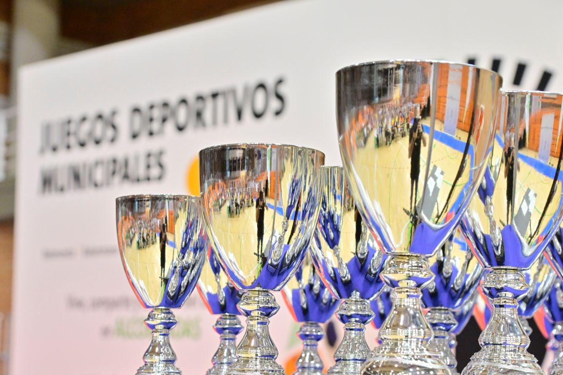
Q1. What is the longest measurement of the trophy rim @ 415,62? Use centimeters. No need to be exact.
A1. 14

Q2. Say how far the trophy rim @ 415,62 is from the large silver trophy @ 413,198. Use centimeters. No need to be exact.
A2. 11

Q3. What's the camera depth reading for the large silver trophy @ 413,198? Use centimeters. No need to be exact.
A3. 115

